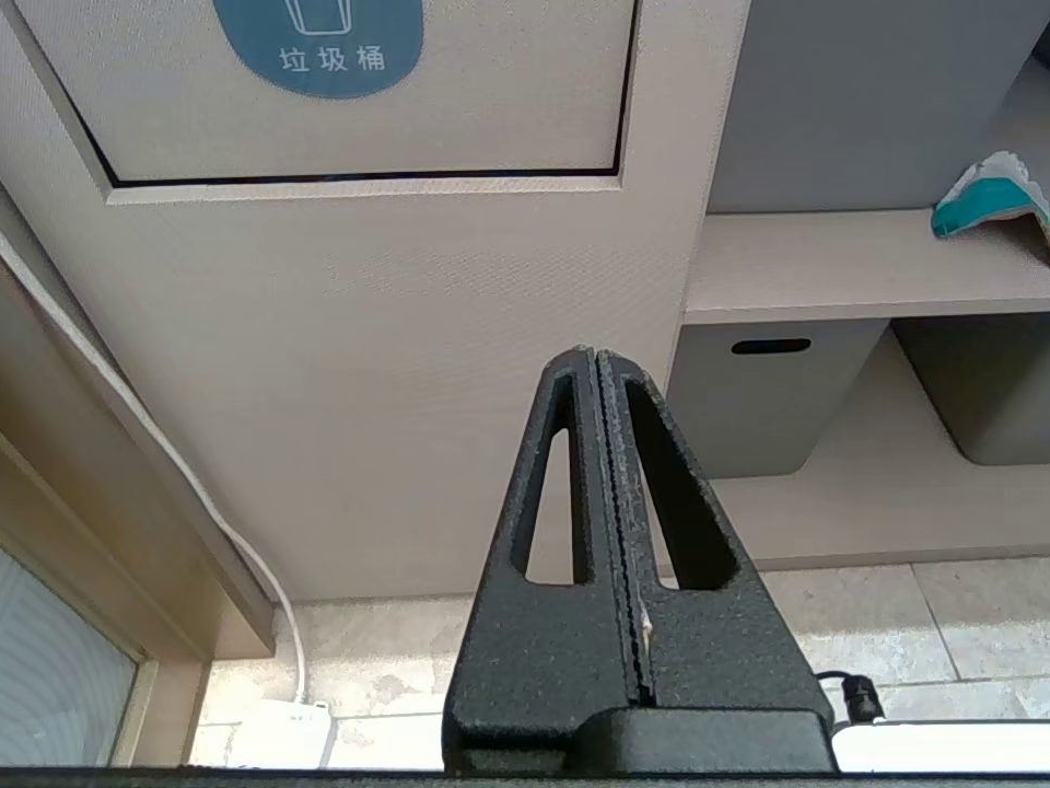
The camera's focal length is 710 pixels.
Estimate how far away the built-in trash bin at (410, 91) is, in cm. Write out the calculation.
Actual span: about 28.2 cm
Edge pixels: (62, 91), (626, 91)
Span in the image = 626 - 62 = 564 px
Distance from the camera = focal length * actual span / span in the image = 710 * 28.2 / 564 = 35.5 cm
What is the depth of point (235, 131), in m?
0.371
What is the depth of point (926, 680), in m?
0.809
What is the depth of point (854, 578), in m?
0.895
